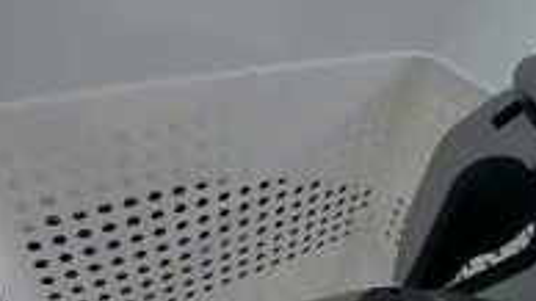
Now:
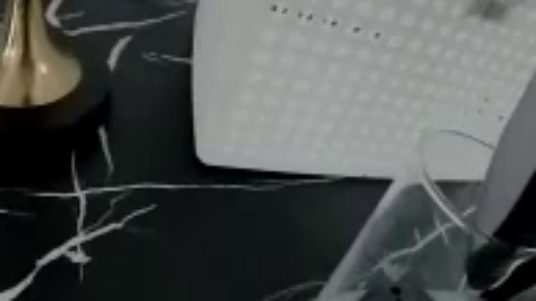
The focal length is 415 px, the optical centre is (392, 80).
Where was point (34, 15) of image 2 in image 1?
out of view
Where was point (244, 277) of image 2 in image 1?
out of view
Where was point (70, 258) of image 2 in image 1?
out of view
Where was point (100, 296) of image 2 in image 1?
out of view
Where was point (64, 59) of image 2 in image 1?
out of view
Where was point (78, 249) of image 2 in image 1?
out of view
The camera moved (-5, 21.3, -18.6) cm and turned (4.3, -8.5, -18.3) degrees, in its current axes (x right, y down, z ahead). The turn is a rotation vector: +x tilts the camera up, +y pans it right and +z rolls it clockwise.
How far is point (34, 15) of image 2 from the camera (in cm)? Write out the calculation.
Match in image 1: out of view, so can't triangulate
Depth by eye ≈ 22.2 cm
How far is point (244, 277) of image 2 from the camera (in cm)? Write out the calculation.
Match in image 1: out of view, so can't triangulate
Depth by eye ≈ 23.5 cm
